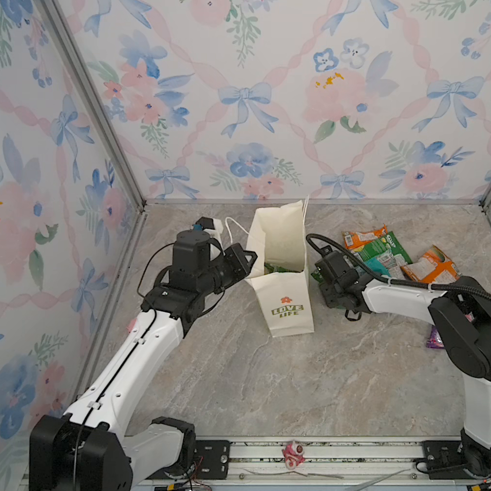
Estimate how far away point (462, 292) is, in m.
0.588
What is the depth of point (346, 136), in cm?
107.8
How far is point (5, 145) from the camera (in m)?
0.672
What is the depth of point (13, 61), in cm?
70.1
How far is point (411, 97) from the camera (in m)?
0.989
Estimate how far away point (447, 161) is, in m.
1.156
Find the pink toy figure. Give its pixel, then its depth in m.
(292, 453), 0.720 m
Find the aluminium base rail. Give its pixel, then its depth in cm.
(267, 475), 74.1 cm
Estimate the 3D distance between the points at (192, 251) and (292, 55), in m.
0.599
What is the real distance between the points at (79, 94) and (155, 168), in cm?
29.5
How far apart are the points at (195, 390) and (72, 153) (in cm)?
65.6
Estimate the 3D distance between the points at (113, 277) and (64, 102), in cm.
49.9
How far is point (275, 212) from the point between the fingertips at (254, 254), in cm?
12.4
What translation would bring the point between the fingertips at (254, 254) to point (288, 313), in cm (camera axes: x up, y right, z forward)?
-14.1, 7.5, 4.5
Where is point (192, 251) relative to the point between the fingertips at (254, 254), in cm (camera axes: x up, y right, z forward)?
1.4, -7.8, -21.9
